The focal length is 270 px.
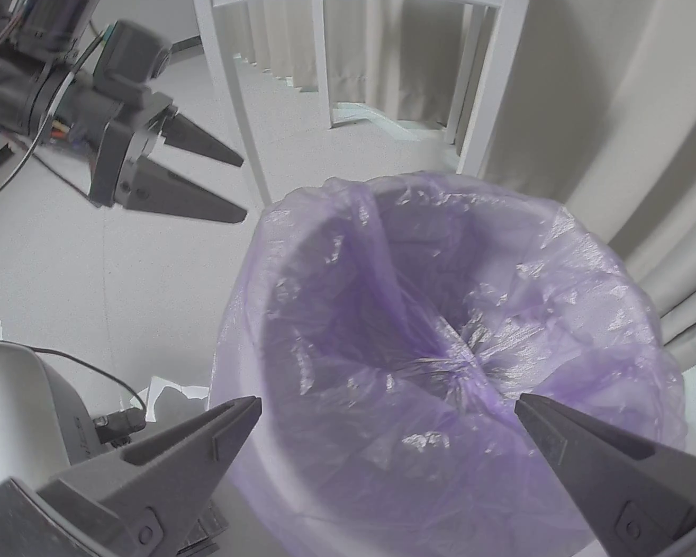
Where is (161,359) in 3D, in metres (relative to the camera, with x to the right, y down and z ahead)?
(-0.274, 0.118, 0.357)

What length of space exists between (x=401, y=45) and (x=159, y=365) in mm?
774

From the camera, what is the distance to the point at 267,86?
0.95 metres

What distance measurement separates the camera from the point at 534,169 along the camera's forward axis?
1.201ft

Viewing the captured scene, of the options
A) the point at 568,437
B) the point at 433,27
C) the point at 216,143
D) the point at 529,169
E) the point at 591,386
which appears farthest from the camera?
the point at 433,27

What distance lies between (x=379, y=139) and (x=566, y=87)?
18.46 inches

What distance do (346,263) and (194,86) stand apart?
61.65 inches

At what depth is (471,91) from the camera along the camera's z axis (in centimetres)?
45.2

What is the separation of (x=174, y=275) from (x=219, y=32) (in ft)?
1.24

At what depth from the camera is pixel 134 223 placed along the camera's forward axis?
1.783ft

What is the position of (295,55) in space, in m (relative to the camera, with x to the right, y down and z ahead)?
(-0.201, -0.741, 0.756)

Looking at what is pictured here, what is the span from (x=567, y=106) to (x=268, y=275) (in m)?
0.44

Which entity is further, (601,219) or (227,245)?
(227,245)

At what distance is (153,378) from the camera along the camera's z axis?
34.0cm

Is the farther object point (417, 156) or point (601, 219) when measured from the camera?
point (417, 156)

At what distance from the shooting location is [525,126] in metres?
0.32

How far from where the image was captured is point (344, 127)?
27.32 inches

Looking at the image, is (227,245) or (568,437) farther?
(227,245)

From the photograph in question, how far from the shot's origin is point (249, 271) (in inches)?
5.83

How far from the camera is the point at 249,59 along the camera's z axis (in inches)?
43.57

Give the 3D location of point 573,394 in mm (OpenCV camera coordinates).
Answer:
(139, 76, 130)

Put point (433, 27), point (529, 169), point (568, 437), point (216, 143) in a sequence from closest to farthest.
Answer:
point (568, 437) < point (216, 143) < point (529, 169) < point (433, 27)

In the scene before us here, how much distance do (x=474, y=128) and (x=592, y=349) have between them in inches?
10.31
